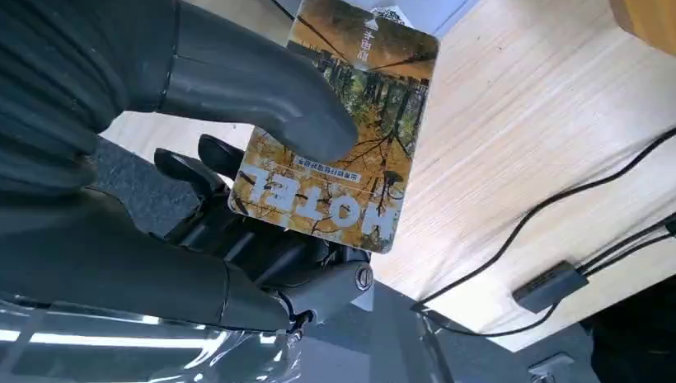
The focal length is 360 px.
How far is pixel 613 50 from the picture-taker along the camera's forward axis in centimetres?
22.8

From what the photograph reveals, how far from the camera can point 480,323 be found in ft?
1.433

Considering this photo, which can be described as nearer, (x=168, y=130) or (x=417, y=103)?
(x=417, y=103)

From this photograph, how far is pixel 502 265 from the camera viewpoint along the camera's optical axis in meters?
0.360

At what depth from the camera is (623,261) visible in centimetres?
39.1

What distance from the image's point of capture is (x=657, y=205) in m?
0.337

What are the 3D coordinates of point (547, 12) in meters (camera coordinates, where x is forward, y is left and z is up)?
(0.206, -0.123, 0.105)

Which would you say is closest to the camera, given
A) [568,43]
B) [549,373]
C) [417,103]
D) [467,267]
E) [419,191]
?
[417,103]

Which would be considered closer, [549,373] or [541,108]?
[541,108]

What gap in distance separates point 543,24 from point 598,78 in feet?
0.219

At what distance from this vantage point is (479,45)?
21.3 centimetres

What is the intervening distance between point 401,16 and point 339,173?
9.0cm

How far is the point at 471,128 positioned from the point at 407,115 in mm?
147

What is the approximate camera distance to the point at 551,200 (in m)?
0.306

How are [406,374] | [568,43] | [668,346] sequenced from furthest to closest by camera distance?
[406,374]
[668,346]
[568,43]

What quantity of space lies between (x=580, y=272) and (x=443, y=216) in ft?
0.656

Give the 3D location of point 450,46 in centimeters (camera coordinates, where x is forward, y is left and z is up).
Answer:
(21.1, -6.7, 8.6)

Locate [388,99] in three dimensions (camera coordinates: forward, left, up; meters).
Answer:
(0.124, -0.018, 0.032)

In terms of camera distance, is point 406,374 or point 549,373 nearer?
point 406,374

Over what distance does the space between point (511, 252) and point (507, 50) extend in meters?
0.206

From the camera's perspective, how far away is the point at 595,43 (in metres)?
0.223

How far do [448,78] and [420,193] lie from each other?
94mm

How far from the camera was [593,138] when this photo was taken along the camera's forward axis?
0.889 ft
